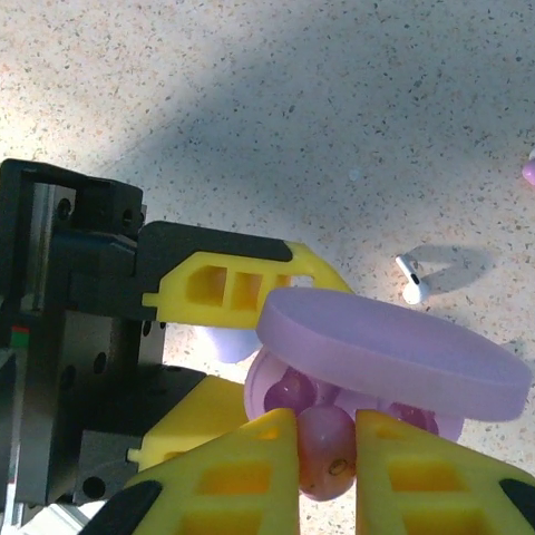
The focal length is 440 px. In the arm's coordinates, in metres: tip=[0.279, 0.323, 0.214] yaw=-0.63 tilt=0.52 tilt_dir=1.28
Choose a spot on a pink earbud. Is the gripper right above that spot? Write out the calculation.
Pink earbud: at (327, 444)
Where the gripper would land: (327, 434)
Gap right in the picture ≈ 0.000 m
Gap up in the picture ≈ 0.000 m
Picture right, in the arm's axes = (cos(yaw), sin(yaw)) = (cos(-0.63), sin(-0.63)) = (0.808, -0.589)
Picture up, in the arm's axes = (-sin(yaw), cos(yaw)) = (0.589, 0.808)
Move = gap right · picture right + gap up · picture up = 0.000 · (0.808, -0.589) + 0.000 · (0.589, 0.808) = (0.000, 0.000) m
Goal = tip + move = (0.279, 0.323) + (0.000, 0.000) = (0.279, 0.323) m
Length of the move = √(0.000² + 0.000²) = 0.000 m
Lined up (within 0.02 m)? 0.000 < 0.02, so yes
